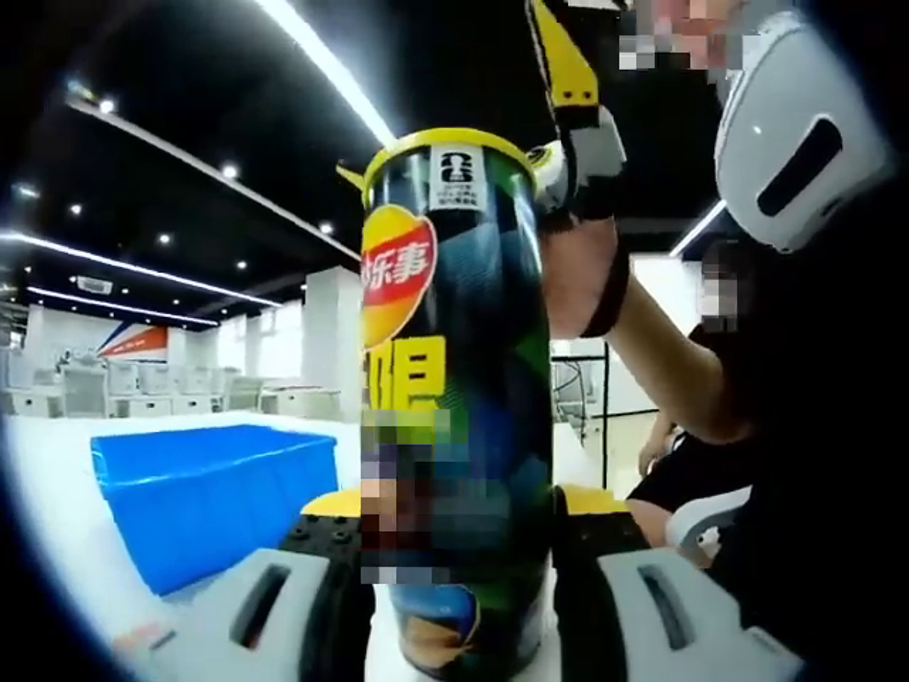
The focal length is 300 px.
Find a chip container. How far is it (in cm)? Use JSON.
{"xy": [458, 414], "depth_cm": 7.1}
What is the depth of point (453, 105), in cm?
184.4
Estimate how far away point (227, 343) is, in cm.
518.6
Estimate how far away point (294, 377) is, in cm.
471.3
